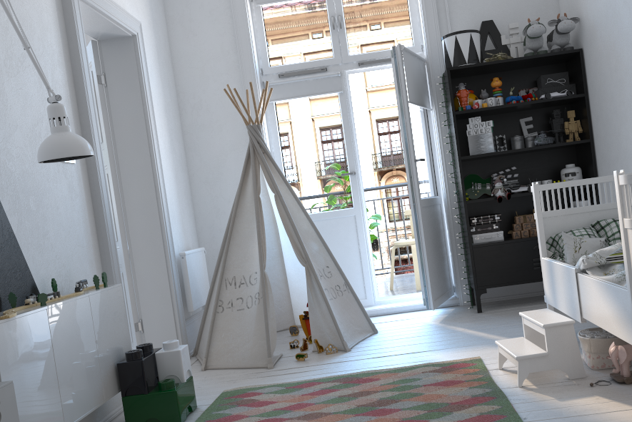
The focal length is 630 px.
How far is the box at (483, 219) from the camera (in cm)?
448.9
